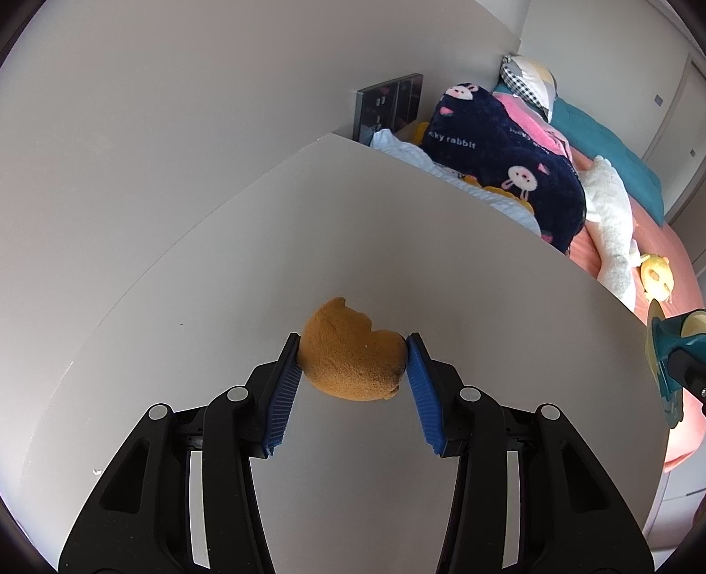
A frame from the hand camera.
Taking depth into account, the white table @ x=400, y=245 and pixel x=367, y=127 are 0.20 m apart.
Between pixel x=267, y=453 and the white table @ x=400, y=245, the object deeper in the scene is the white table @ x=400, y=245.
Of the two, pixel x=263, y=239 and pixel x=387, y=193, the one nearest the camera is pixel x=263, y=239.
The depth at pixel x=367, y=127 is 0.30 m.
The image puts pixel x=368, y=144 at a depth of 0.32 m.
